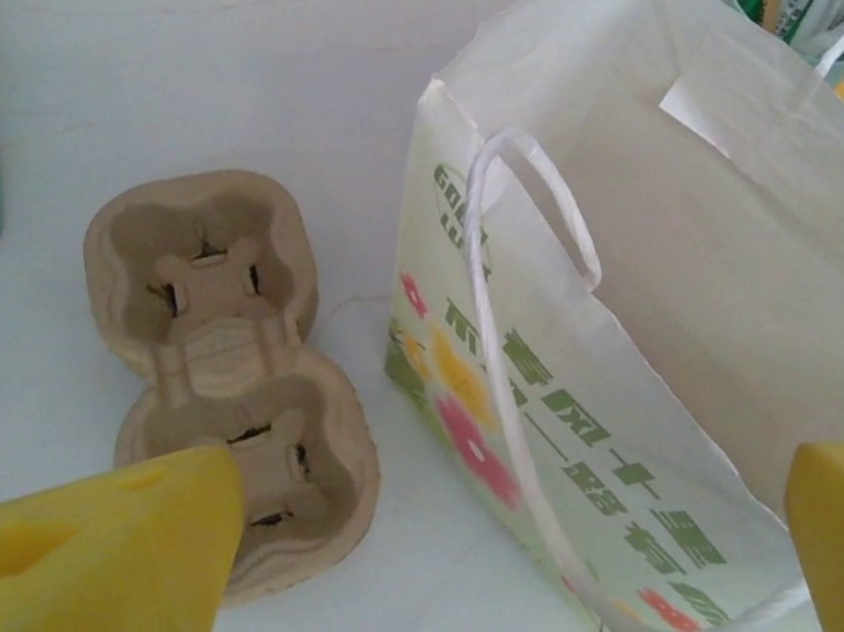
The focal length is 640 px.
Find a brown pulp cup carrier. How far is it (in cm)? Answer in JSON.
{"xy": [199, 261], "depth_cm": 36.5}
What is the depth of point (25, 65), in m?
0.45
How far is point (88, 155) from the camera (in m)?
0.42
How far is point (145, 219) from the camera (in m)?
0.34
